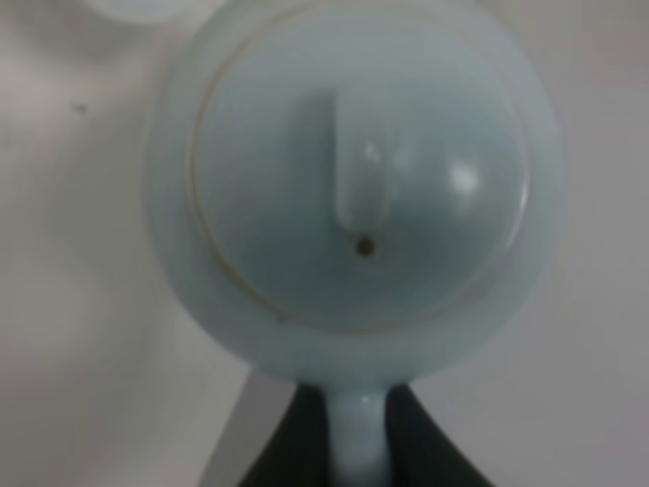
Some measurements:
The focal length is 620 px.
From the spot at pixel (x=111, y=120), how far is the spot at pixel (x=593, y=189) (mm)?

235 millimeters

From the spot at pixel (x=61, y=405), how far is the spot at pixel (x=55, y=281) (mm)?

47 millimeters

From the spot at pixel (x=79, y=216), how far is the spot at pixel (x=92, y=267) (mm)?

19 millimeters

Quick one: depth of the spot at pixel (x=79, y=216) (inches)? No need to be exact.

7 inches

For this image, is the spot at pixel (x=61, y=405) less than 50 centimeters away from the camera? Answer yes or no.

yes

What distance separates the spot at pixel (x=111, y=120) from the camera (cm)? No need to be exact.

19 centimeters

